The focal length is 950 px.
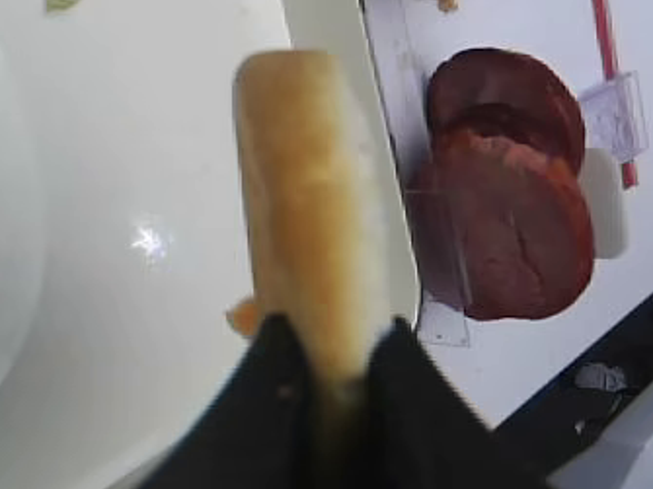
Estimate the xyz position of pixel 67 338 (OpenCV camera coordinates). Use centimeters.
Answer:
(-6.5, 2.3, 24.4)

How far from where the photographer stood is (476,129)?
0.30 m

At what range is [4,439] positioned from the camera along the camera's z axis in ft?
0.77

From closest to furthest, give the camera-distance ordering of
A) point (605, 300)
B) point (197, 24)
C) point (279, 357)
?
point (279, 357)
point (197, 24)
point (605, 300)

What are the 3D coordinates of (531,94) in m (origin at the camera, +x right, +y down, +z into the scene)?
(0.067, -0.049, 0.310)

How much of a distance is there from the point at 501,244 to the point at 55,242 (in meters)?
0.14

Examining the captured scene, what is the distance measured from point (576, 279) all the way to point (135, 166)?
13.3 centimetres

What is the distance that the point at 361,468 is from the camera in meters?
0.11

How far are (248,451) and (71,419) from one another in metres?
0.17

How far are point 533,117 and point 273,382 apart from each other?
9.03 inches

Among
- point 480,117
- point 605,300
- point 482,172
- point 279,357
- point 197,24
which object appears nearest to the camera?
point 279,357

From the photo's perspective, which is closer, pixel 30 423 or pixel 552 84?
pixel 30 423

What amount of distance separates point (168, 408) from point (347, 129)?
0.17 metres

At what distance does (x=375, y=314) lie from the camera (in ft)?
0.36

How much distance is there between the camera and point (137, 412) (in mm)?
260

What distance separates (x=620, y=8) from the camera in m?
0.44

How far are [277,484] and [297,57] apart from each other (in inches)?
2.47

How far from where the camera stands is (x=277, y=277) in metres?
0.11

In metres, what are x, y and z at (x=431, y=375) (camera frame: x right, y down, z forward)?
(0.011, 0.013, 0.100)

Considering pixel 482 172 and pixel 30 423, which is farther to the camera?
pixel 482 172

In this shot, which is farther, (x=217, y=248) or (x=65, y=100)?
(x=217, y=248)

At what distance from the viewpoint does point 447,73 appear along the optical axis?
12.94 inches

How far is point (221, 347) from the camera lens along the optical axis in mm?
280
